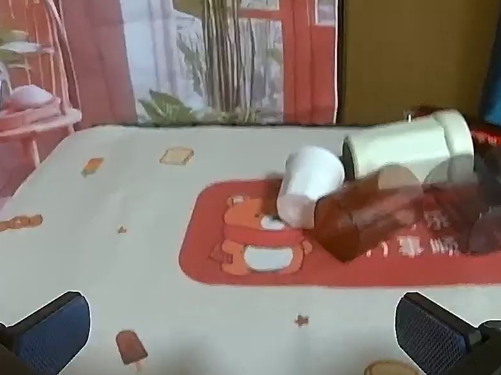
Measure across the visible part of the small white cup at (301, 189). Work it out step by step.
Real size ≈ 8.5 cm
Edges: (282, 220), (328, 150)
Size in the image = √((328 - 282)² + (220 - 150)²) = 84 px
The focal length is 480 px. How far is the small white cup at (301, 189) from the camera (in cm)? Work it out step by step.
Depth = focal length × real size / size in the image = 480 × 8.5 / 84 = 48.6 cm
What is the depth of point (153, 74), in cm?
82.3
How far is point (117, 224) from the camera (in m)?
0.487
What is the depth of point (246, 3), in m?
0.762
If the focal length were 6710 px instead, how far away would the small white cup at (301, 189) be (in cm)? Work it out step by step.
Depth = focal length × real size / size in the image = 6710 × 8.5 / 84 = 679.0 cm
